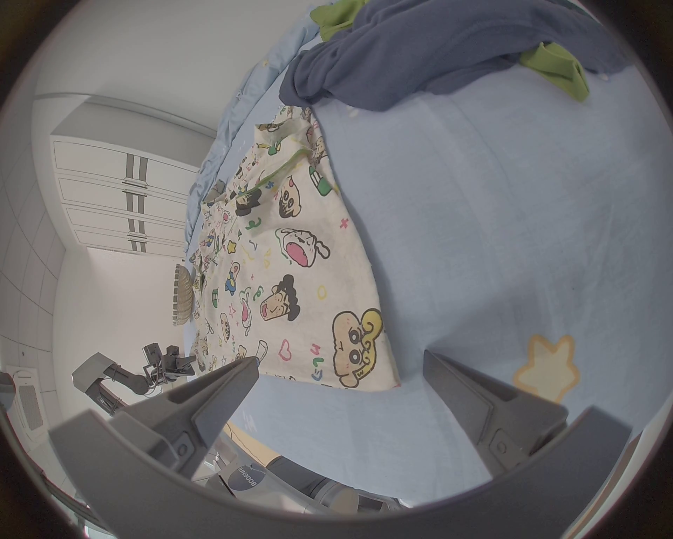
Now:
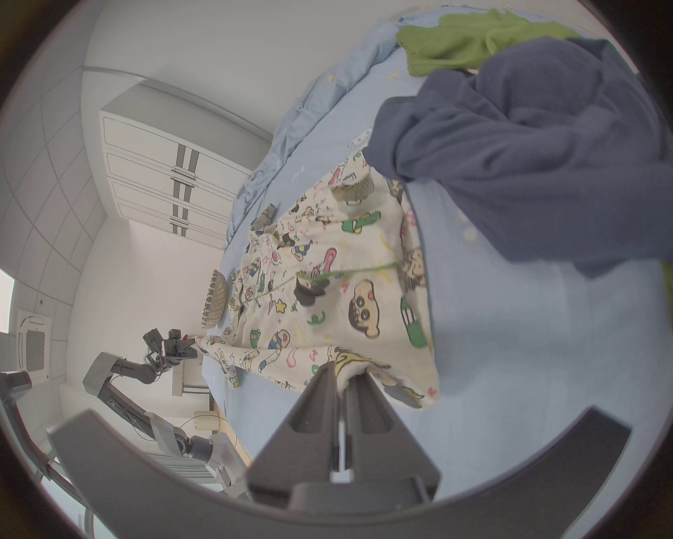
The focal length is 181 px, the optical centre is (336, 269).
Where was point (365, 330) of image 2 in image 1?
[291, 213]
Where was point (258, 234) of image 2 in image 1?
[209, 205]
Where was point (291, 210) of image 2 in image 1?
[236, 174]
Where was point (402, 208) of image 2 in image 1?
[310, 123]
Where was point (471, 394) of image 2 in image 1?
[377, 203]
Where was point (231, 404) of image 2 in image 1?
hidden
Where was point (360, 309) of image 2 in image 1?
[286, 201]
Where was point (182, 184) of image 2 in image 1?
[134, 195]
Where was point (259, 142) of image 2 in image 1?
[205, 139]
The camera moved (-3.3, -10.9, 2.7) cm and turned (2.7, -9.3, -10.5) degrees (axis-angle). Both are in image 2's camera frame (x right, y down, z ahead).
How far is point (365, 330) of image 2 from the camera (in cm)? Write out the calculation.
Match in image 1: (291, 213)
Lens distortion: small
With the camera's turn undone = (291, 213) rotated by (-2.7, 9.3, 10.5) degrees = (331, 219)
Shift in y = 219 - 330 = -111 px
Pixels from centre = 219 - 269 = -50 px
Depth = (focal length * move down - pixels from centre * move ahead) / shift = (181 * (-10.9) - (-50) * 2.7) / (-111) = (-1972.9 - (-135)) / (-111) = -1837.9 / (-111) = 16.6 cm
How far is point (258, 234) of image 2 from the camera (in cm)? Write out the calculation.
Match in image 1: (209, 205)
Lens distortion: too large to triangulate
Depth by eye: about 42.9 cm
